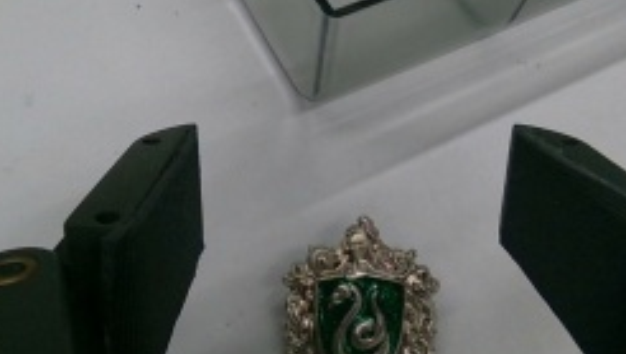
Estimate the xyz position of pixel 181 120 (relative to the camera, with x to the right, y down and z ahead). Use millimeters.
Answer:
(-35, -15, 147)

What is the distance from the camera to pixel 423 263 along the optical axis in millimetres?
135

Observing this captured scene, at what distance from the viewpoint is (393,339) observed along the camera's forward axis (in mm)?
118

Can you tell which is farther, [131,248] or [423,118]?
[423,118]

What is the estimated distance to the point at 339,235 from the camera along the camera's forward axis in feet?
0.45

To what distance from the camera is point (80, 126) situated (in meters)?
0.14

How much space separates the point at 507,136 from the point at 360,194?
4.5 centimetres

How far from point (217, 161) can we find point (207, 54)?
0.111 ft

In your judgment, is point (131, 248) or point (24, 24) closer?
point (131, 248)

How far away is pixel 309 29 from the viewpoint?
0.12m

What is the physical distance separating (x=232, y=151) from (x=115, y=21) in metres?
0.06

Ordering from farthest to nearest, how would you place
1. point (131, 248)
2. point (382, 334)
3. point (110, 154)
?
1. point (110, 154)
2. point (382, 334)
3. point (131, 248)

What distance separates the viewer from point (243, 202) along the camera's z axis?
138 mm

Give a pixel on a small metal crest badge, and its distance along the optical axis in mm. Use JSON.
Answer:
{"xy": [360, 314], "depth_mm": 118}

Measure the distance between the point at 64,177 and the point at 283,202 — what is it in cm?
5.5

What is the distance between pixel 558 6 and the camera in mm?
165

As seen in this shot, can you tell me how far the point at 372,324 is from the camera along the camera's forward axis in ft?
0.39

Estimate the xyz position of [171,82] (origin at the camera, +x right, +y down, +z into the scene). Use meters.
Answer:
(-0.039, -0.026, 0.151)
